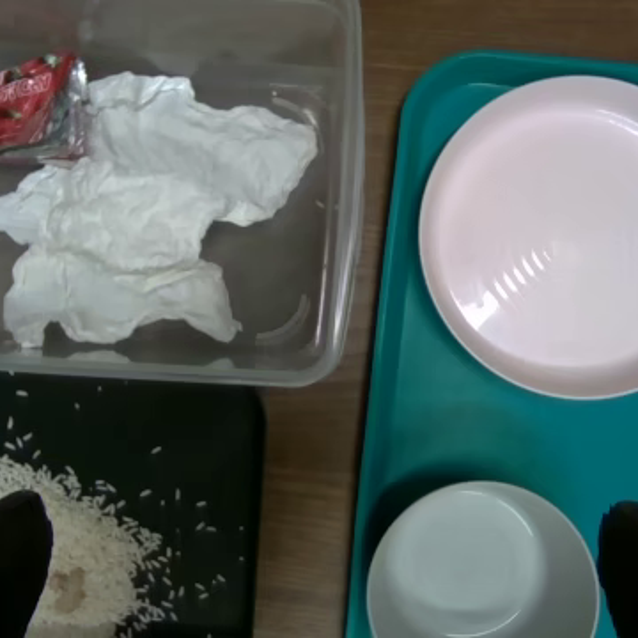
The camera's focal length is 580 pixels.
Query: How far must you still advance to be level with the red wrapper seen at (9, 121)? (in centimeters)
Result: 26.3 cm
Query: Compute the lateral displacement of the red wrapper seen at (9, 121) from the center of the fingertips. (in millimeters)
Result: 177 mm to the left
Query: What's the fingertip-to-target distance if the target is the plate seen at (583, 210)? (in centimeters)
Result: 31.3 cm
